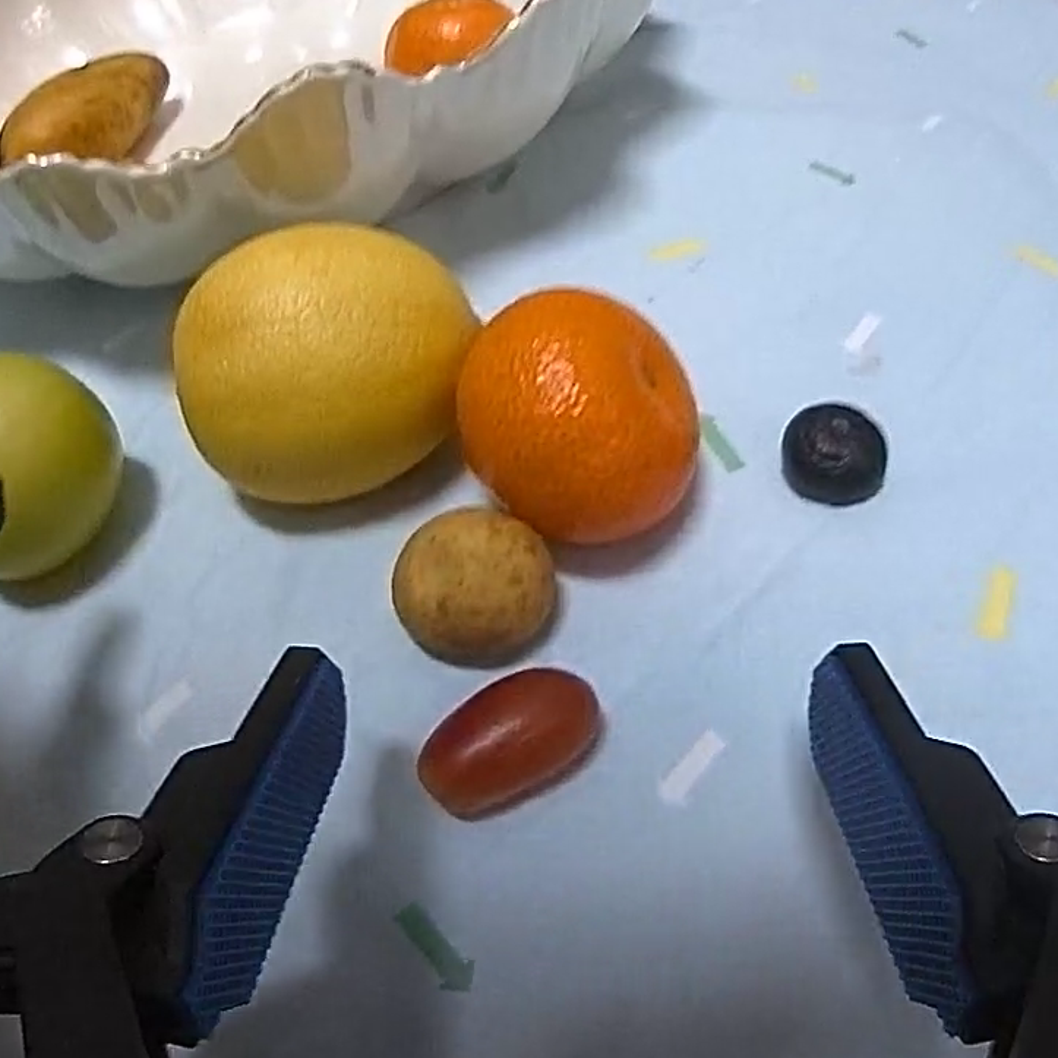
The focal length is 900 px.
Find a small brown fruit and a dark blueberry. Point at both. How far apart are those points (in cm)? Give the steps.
Small brown fruit: at (474, 586), depth: about 14.2 cm
Dark blueberry: at (834, 451), depth: about 16.6 cm
Gap in the image plane: about 6.8 cm
Depth gap = 16.6 - 14.2 = 2.4 cm
Total distance = sqrt(gap in the image plane^2 + depth gap^2) = sqrt(6.8^2 + 2.4^2) = 7.2 cm
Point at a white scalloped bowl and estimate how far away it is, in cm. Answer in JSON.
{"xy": [154, 229], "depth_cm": 18.2}
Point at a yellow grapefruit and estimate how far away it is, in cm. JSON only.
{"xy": [319, 359], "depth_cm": 15.1}
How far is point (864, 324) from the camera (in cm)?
20.3
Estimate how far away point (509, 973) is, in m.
0.11
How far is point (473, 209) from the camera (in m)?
0.25
